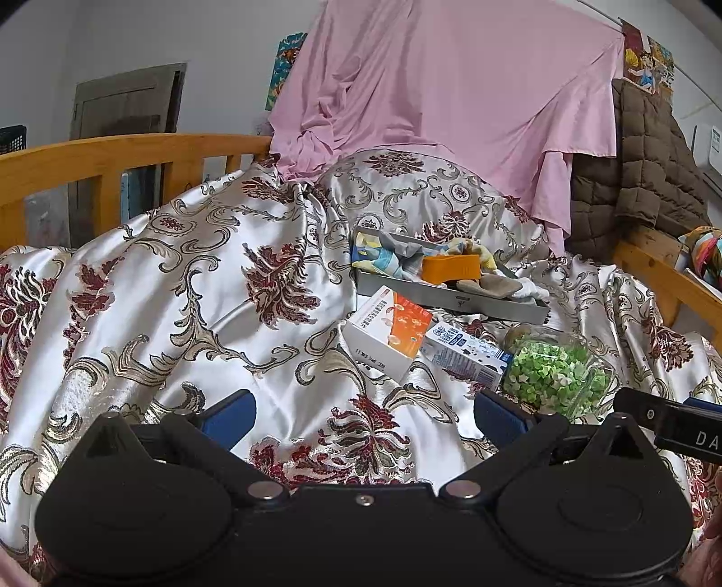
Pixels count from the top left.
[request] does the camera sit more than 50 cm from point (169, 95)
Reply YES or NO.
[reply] YES
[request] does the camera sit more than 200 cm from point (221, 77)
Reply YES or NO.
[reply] NO
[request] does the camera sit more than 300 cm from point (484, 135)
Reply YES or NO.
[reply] NO
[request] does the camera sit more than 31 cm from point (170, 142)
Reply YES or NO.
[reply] YES
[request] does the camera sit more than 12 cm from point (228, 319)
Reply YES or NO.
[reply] YES
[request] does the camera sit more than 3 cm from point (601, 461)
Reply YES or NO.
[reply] YES
